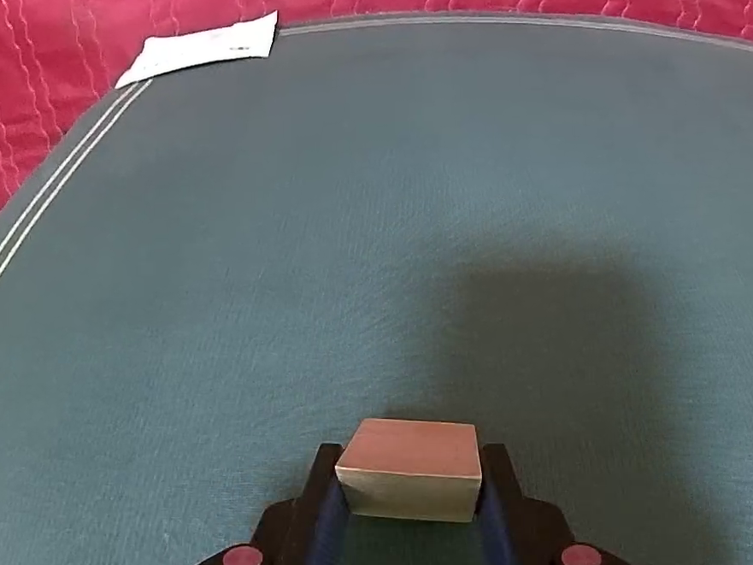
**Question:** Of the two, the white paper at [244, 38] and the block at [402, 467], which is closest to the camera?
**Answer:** block

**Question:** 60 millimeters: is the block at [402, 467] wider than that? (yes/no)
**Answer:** no

